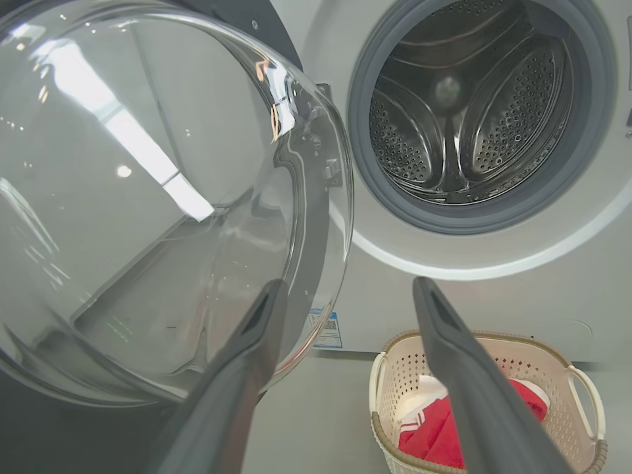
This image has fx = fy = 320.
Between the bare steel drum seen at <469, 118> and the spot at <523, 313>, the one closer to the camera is the spot at <523, 313>.
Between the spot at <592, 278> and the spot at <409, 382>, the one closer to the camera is the spot at <592, 278>.
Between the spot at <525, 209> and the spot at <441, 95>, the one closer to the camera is the spot at <525, 209>.
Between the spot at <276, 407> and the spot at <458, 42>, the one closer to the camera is the spot at <276, 407>.
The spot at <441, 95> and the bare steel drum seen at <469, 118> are 8 cm apart.
